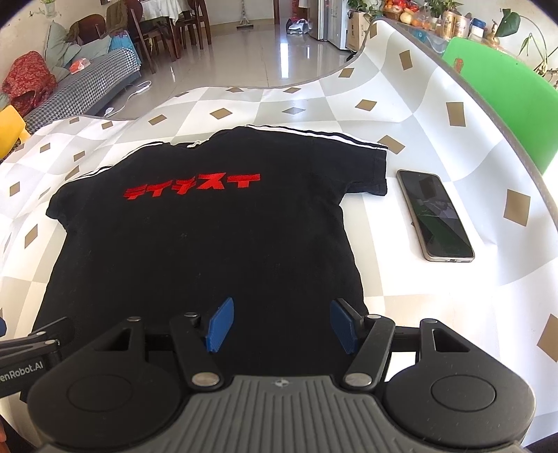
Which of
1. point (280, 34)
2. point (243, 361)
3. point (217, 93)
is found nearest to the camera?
point (243, 361)

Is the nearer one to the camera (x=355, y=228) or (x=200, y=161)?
(x=355, y=228)

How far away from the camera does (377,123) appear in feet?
1.54

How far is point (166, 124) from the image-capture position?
0.55 meters

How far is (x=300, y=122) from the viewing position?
484 millimetres

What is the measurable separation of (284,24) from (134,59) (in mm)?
2876

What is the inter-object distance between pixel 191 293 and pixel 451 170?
1.439 ft

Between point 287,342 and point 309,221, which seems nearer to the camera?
point 287,342

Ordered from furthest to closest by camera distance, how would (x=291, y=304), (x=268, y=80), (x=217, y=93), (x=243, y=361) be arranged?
(x=268, y=80) → (x=217, y=93) → (x=291, y=304) → (x=243, y=361)

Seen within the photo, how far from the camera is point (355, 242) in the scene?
0.29m

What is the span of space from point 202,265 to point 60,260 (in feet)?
0.82

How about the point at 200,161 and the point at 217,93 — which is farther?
the point at 217,93

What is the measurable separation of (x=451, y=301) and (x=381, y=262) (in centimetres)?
9.8

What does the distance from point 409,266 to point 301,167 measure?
0.20m

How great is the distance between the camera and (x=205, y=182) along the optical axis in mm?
360

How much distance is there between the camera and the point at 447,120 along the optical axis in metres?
0.36

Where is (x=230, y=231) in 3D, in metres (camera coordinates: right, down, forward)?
(-0.060, -0.012, 0.306)

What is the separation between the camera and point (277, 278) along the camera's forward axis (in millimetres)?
265

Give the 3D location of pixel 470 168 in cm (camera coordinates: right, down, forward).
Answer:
(31.0, -11.9, 33.0)

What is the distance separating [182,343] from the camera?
7.3 cm

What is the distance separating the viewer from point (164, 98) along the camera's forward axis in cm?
138.1

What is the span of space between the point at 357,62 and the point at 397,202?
21.60 inches

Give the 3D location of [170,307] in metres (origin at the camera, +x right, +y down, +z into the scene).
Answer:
(-0.117, 0.069, 0.252)
